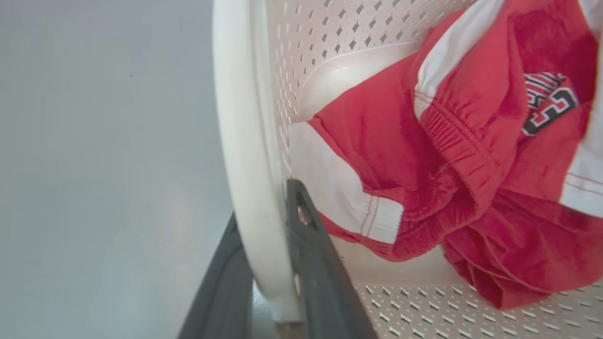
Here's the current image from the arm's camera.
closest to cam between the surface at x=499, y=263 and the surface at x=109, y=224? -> The surface at x=499, y=263.
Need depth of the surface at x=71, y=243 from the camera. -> 35.6cm.
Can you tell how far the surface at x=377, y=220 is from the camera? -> 15.7cm.
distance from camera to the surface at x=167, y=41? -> 39.0cm.
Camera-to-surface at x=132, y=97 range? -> 38.1cm.
